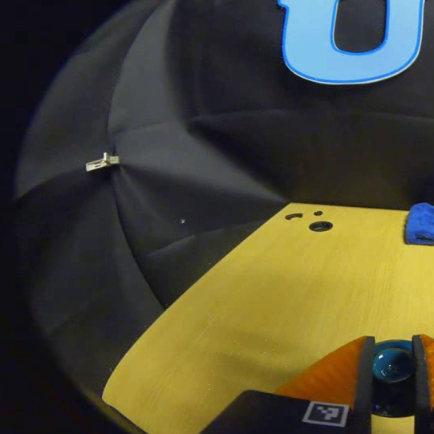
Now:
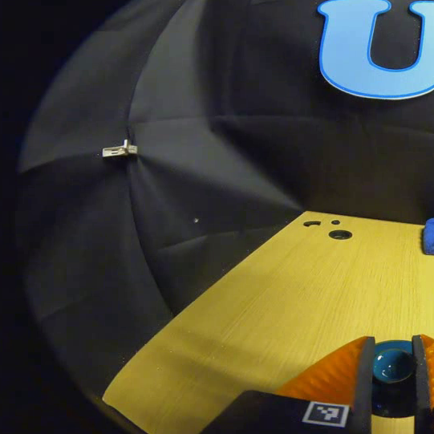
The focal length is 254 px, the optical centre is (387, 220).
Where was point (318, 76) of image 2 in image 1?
[283, 68]
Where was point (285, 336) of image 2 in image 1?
[255, 336]
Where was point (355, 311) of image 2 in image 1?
[331, 307]
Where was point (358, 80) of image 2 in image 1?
[323, 67]
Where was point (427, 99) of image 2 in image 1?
[400, 81]
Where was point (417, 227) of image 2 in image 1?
[402, 214]
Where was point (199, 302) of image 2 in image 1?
[180, 305]
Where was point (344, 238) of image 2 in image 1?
[324, 230]
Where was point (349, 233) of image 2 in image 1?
[330, 224]
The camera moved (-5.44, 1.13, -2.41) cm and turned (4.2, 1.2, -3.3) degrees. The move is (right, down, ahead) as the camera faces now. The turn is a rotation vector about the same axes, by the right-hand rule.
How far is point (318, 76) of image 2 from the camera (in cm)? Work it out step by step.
In image 1: (283, 68)
Lens distortion: too large to triangulate
Estimated depth ≈ 47.1 cm
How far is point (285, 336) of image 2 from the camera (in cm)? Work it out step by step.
In image 1: (255, 336)
Lens distortion: too large to triangulate
Estimated depth ≈ 26.3 cm
